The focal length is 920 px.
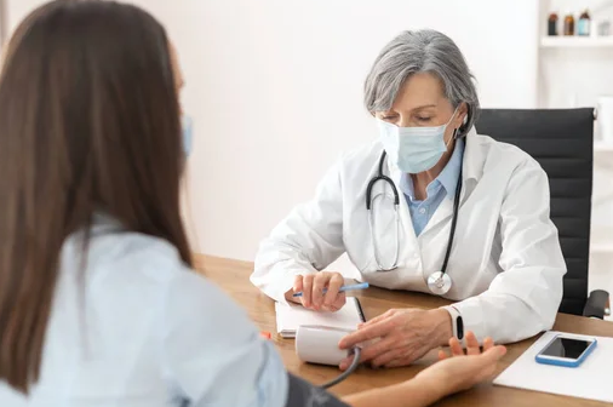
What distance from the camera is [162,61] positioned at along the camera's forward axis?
0.95 meters

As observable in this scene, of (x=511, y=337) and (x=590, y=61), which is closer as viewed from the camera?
(x=511, y=337)

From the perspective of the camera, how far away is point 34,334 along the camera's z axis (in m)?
0.91

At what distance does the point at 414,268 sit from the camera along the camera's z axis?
195cm

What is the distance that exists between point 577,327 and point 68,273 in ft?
3.58

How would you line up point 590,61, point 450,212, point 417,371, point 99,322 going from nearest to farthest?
point 99,322 → point 417,371 → point 450,212 → point 590,61

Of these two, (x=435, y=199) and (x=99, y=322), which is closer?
(x=99, y=322)

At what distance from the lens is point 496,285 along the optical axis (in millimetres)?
1770

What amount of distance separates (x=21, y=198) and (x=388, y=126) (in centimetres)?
118

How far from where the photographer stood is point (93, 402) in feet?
2.98

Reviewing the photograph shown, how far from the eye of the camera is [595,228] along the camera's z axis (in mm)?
3315

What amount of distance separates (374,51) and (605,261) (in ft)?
3.80

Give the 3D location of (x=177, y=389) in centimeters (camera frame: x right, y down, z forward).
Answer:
(-13, 19, 94)

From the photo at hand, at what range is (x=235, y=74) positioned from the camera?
366 cm

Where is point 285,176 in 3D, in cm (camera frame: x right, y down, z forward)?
(-9, -11, 370)

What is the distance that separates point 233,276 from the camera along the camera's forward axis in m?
2.14

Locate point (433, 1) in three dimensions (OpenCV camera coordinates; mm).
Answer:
(467, -745, 3381)

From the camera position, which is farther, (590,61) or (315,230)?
(590,61)

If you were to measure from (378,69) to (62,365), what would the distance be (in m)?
1.23

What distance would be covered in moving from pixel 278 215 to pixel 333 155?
0.35m

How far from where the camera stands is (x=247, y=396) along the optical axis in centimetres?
94

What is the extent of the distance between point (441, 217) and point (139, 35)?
1157 mm

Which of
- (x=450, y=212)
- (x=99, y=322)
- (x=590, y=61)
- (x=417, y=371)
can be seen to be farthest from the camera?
(x=590, y=61)
